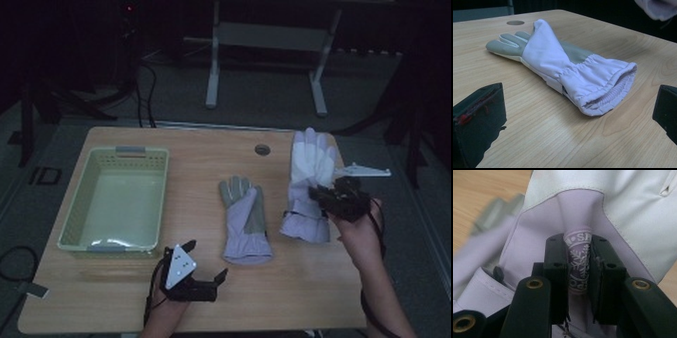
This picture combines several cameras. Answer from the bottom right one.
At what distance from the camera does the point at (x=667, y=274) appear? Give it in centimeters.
The camera is 27.4 cm from the point at (x=667, y=274).
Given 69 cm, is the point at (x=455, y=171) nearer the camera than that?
Yes
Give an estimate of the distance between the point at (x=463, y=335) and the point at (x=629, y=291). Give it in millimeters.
Around 51 mm, point to point.
